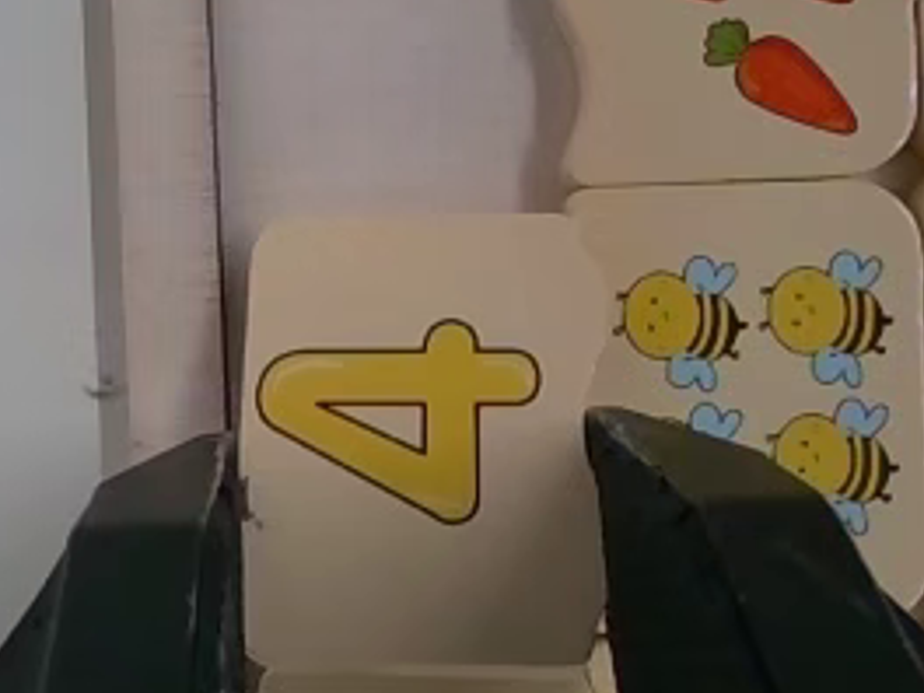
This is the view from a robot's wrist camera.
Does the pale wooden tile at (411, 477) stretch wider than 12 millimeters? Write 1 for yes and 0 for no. 1
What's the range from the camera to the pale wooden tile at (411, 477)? 10.0 centimeters.
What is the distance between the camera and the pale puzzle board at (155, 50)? 11.7 centimeters.
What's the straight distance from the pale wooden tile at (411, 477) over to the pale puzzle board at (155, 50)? 4.3 centimeters.
